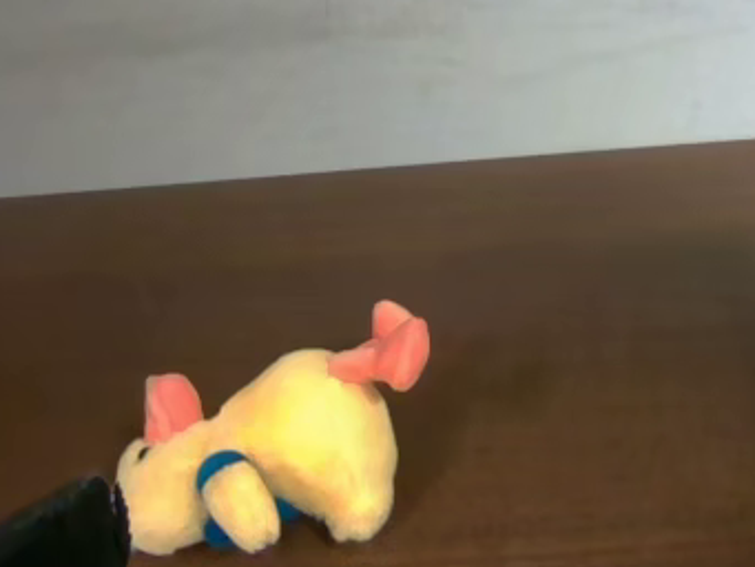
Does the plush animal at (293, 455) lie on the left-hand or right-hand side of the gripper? Left.
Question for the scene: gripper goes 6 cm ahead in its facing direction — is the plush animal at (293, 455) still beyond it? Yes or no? Yes.
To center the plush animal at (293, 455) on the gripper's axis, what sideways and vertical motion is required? Left 6.9 cm, down 12.2 cm.
